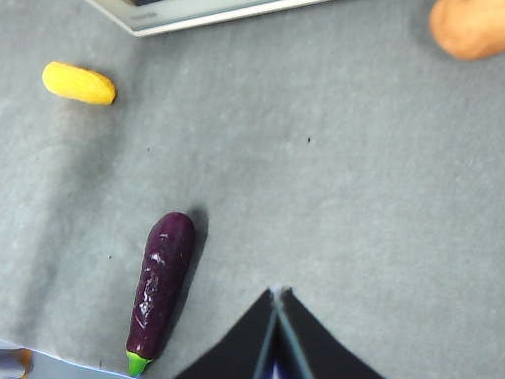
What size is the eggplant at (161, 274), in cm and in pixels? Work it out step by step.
Physical span ≈ 17.0 cm
Edges: (134, 375), (179, 212)
Span in pixels = sqrt((179 - 134)^2 + (375 - 212)^2) = 169 px
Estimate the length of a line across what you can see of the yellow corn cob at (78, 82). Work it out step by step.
Physical span ≈ 3.9 cm
Edges: (75, 98), (82, 68)
Span in pixels = sqrt((82 - 75)^2 + (98 - 68)^2) = 31 px
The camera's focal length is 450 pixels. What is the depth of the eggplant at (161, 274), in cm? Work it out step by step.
Depth = focal length * physical span / span in pixels = 450 * 17.0 / 169 = 45.3 cm
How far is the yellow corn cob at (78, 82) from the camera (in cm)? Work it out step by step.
Depth = focal length * physical span / span in pixels = 450 * 3.9 / 31 = 56.6 cm
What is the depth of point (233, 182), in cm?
47.0
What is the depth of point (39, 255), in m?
0.591
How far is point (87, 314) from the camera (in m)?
0.523
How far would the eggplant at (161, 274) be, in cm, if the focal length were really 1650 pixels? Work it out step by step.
Depth = focal length * physical span / span in pixels = 1650 * 17.0 / 169 = 166.0 cm
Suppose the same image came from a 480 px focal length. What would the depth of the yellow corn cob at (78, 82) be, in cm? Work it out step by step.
Depth = focal length * physical span / span in pixels = 480 * 3.9 / 31 = 60.4 cm
